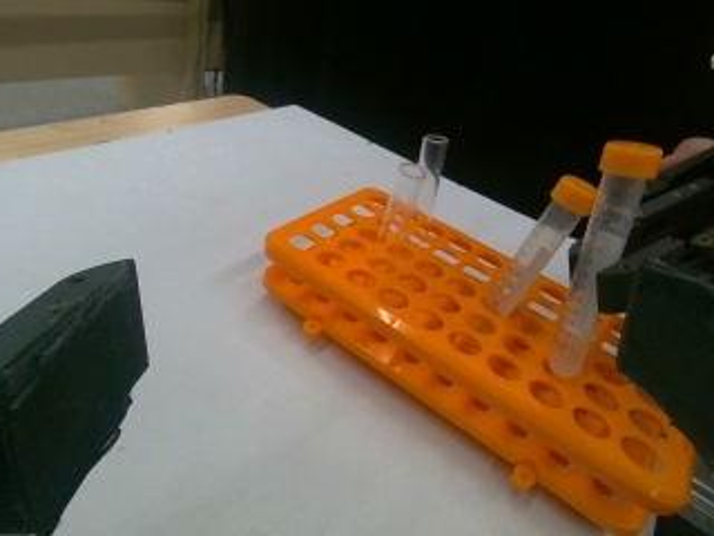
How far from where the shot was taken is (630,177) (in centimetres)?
20.0

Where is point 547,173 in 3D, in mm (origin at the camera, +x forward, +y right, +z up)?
(1073, 412, 206)

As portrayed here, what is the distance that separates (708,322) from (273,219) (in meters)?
0.349

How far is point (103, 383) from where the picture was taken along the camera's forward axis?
7.5 cm

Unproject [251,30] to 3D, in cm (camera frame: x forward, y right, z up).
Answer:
(138.2, -30.8, 68.8)

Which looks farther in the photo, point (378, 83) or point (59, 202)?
point (378, 83)

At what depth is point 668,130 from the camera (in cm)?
91.5

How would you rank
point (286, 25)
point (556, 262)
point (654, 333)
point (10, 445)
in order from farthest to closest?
1. point (286, 25)
2. point (556, 262)
3. point (654, 333)
4. point (10, 445)

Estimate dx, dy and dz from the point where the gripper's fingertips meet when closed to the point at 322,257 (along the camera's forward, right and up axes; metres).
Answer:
(0.182, -0.025, 0.008)

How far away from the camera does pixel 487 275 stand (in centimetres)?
31.7

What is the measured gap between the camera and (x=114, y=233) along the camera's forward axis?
0.338 metres

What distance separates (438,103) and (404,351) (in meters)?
1.033

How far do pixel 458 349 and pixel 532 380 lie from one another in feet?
0.130

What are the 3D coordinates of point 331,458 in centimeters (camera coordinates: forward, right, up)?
(23.8, -1.3, -9.4)

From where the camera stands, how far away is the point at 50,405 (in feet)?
0.205

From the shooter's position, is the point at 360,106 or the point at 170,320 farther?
the point at 360,106

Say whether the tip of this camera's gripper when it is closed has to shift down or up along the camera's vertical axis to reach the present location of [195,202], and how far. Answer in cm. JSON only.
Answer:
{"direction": "up", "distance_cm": 5.6}

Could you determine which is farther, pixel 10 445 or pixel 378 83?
pixel 378 83

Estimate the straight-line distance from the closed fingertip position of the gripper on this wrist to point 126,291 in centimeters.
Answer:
5.3

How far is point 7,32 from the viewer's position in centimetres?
128.3

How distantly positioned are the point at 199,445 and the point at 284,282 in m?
0.112

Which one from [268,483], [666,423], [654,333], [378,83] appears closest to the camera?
[654,333]

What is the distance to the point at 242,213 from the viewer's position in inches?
15.66

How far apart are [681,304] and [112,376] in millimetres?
94

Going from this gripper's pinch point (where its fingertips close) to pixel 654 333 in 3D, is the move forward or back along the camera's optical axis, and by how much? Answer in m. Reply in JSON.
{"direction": "back", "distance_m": 0.025}

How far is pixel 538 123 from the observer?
3.457 feet
